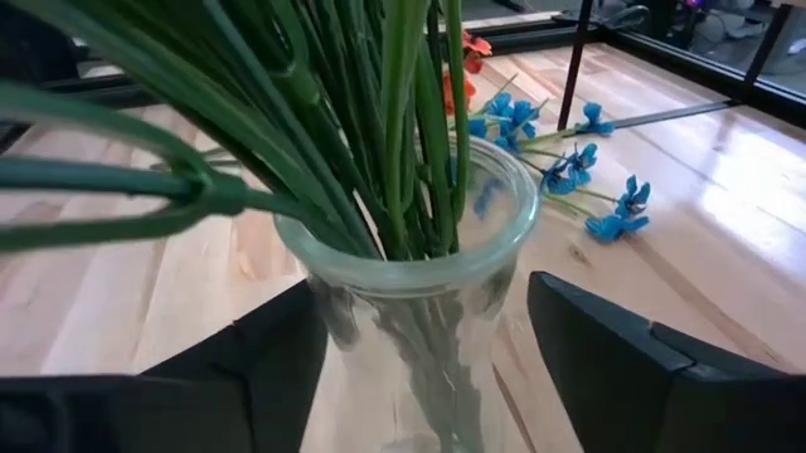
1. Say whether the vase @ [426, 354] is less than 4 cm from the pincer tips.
Yes.
